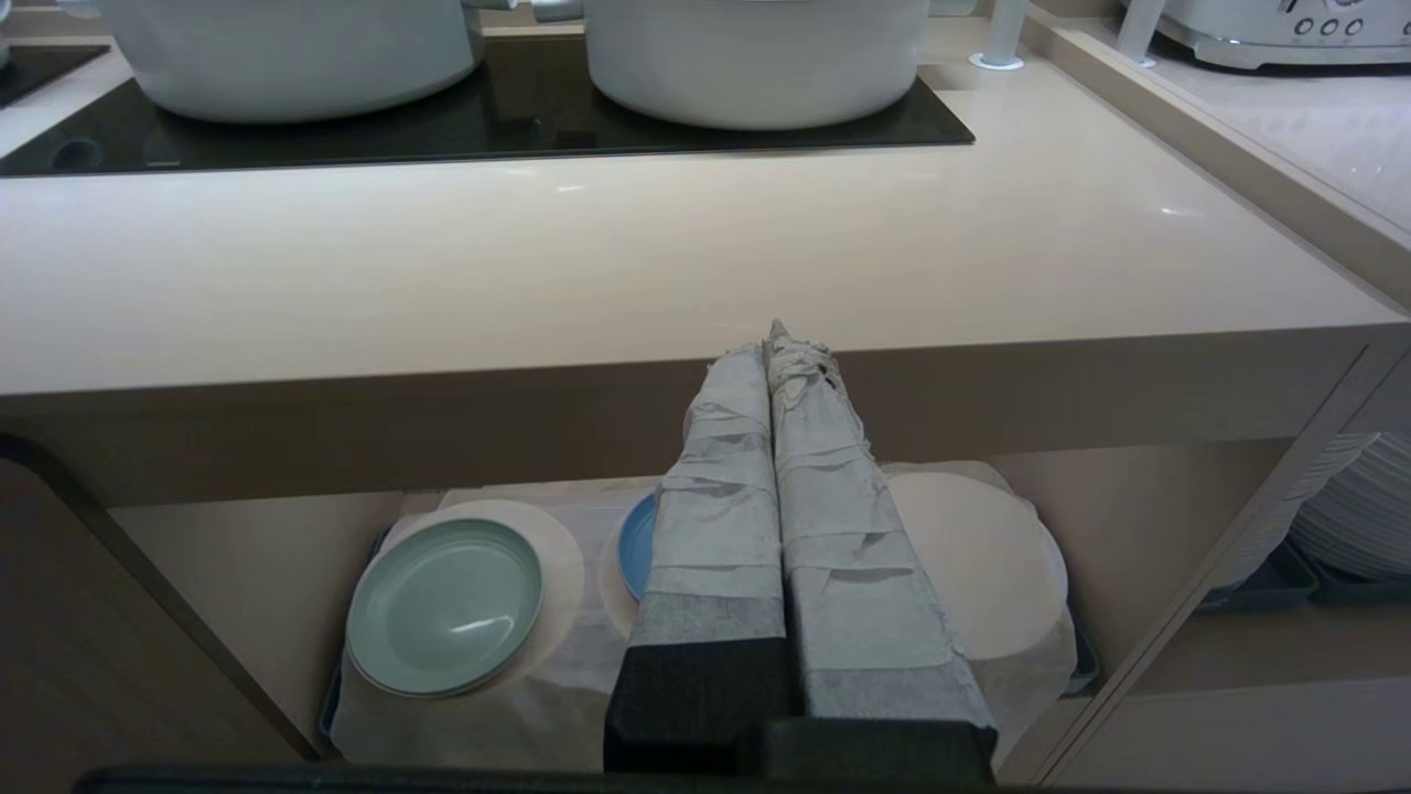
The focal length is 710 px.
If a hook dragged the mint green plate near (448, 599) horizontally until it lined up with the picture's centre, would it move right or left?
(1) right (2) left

1

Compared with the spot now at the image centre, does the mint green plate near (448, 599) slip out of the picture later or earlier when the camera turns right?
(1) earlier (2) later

1

